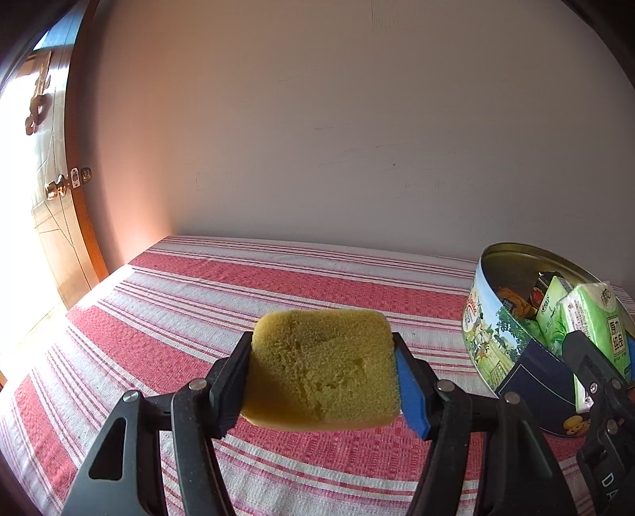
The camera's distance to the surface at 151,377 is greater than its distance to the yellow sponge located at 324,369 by 8.2 centimeters.
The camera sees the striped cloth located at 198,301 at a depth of 27.0 centimeters.
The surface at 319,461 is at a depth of 12.1 centimeters.
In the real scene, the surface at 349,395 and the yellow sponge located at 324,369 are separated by 1.4 centimeters, point to point.
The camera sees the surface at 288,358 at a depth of 8.9 centimeters.
